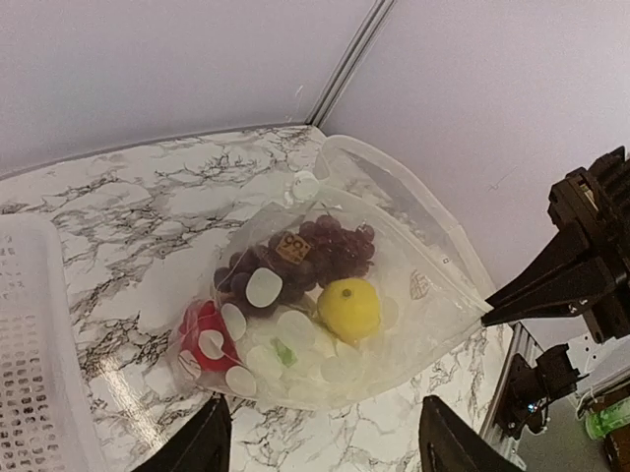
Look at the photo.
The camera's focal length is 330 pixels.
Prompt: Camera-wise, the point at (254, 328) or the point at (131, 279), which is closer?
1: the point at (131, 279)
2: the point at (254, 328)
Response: 2

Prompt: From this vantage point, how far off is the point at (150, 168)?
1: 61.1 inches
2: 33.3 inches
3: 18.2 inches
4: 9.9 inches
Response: 3

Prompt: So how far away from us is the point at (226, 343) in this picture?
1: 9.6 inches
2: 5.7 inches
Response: 1

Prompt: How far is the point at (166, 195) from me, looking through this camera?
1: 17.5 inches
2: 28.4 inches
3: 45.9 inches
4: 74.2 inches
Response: 1

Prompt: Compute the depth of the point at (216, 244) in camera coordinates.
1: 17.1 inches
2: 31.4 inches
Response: 1

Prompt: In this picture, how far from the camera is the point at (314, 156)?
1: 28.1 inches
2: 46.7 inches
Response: 1

